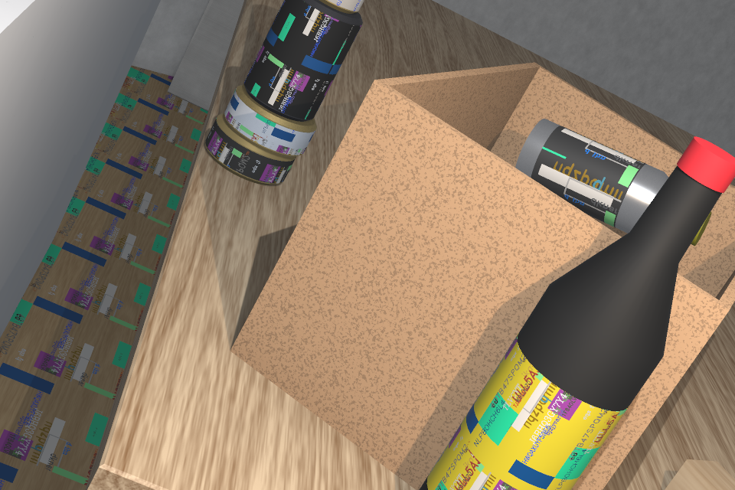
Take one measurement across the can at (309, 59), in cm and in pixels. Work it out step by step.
Real size ≈ 7.2 cm
Opposite edges: (266, 37), (336, 73)
Size in the image = √((336 - 266)² + (73 - 37)²) = 79 px
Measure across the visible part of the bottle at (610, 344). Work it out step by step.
Real size ≈ 7.4 cm
Opposite edges: (539, 299), (652, 371)
Size in the image = √((652 - 539)² + (371 - 299)²) = 134 px
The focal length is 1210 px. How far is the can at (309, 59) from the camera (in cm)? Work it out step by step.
Distance from the camera = focal length · real size / size in the image = 1210 · 7.2 / 79 = 110.3 cm
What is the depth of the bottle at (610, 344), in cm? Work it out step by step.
Distance from the camera = focal length · real size / size in the image = 1210 · 7.4 / 134 = 66.8 cm
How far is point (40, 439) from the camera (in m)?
2.094
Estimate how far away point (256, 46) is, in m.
1.555
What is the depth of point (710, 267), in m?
1.073
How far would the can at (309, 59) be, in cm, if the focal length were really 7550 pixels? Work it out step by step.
Distance from the camera = focal length · real size / size in the image = 7550 · 7.2 / 79 = 688.1 cm
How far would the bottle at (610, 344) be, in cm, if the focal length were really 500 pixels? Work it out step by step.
Distance from the camera = focal length · real size / size in the image = 500 · 7.4 / 134 = 27.6 cm
